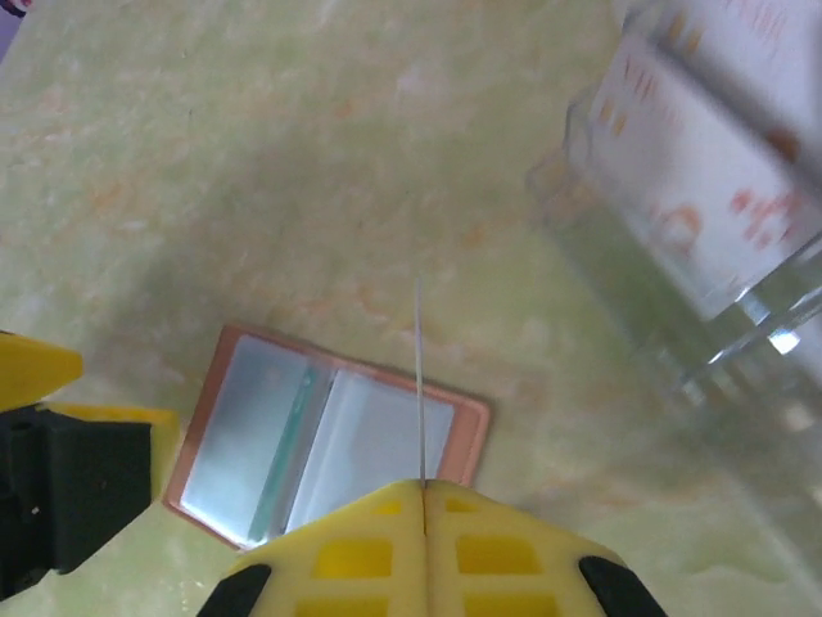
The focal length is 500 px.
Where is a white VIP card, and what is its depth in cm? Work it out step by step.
Position in the image: (707, 196)
Edges: (605, 77), (769, 273)
Apparent span = √((769 − 605)² + (273 − 77)²) = 256 px
Actual span ≈ 8.4 cm
Distance from the camera = focal length × actual span / apparent span = 500 × 8.4 / 256 = 16.4 cm
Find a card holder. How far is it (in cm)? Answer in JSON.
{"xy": [301, 429], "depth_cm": 24.3}
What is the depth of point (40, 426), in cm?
16.8
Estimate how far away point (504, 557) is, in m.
0.072
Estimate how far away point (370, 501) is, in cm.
8.2
